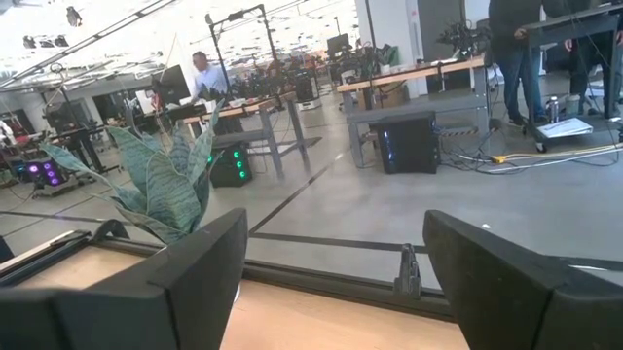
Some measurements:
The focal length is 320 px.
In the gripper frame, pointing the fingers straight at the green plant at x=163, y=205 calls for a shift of 6.3 in left and 3.2 in down.
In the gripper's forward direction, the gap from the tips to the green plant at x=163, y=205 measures 7.3 in.
